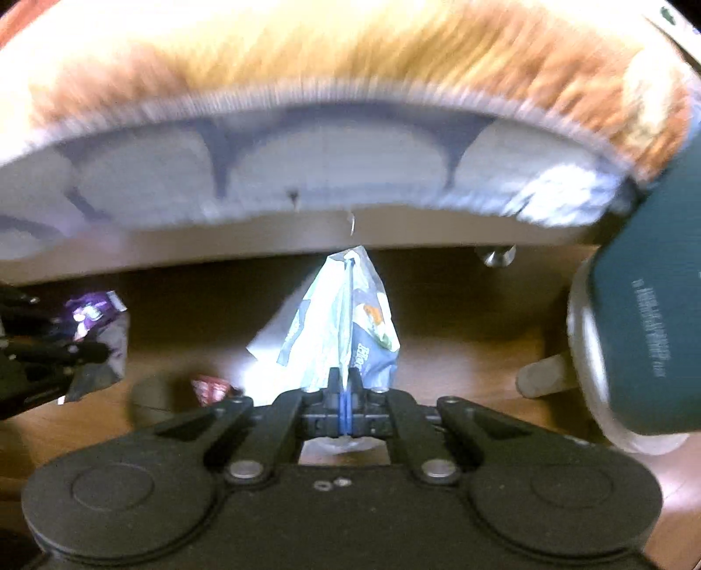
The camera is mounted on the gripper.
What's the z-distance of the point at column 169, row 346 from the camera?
0.399 m.
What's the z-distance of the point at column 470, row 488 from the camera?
0.049 m.
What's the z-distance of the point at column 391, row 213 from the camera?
0.214 m.
